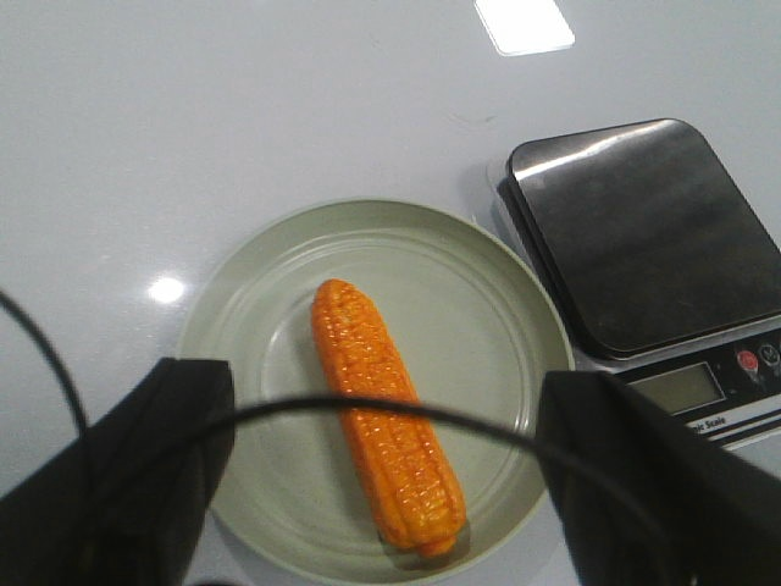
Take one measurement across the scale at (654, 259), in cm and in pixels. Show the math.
Physical size ≈ 19.4 cm
Edge pixels: (590, 132), (745, 442)
Size in pixels = sqrt((745 - 590)^2 + (442 - 132)^2) = 347 px
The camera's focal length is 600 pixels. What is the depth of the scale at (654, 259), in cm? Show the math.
Distance from the camera = focal length * physical size / size in pixels = 600 * 19.4 / 347 = 33.5 cm
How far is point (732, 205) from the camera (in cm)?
36.1
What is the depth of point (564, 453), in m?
0.085
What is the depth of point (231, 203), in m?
0.370
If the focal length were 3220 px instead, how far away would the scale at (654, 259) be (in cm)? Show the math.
Distance from the camera = focal length * physical size / size in pixels = 3220 * 19.4 / 347 = 180.0 cm
